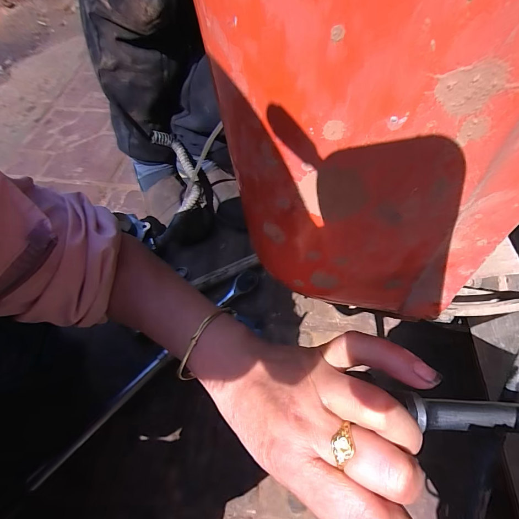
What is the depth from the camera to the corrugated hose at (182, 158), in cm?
63.8
